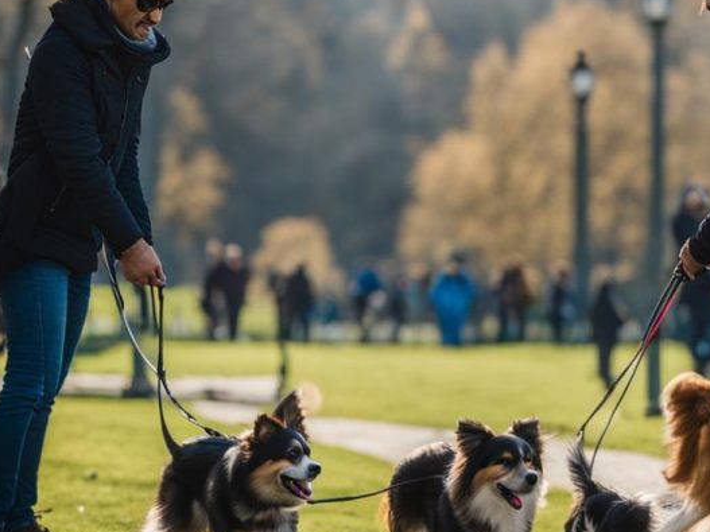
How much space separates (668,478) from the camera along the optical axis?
1458cm

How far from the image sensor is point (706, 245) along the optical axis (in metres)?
12.7

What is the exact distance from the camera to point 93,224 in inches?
537

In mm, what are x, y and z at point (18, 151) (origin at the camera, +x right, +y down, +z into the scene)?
(-1420, -483, 13658)

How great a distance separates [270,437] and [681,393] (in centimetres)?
263

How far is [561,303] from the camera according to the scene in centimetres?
7966

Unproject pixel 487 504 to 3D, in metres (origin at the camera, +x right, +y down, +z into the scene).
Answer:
(0.52, 0.94, 12.71)

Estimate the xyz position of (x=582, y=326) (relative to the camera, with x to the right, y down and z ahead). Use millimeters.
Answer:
(5365, 1428, 75816)

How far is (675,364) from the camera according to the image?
57253mm

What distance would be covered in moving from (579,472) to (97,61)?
2.79 m

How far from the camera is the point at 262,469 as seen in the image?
12390 millimetres

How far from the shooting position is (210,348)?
69813mm

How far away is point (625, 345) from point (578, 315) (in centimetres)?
669

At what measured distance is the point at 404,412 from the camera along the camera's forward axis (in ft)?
117

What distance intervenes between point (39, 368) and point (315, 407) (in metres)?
1.23

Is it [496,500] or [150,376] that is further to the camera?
[150,376]

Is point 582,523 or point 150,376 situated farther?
point 150,376

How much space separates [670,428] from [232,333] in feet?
206

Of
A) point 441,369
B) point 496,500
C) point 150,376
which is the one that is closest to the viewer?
point 496,500

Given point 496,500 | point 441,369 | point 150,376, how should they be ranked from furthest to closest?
point 441,369 > point 150,376 > point 496,500

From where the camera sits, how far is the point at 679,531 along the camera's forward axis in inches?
558

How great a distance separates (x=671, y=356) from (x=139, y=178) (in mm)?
50577
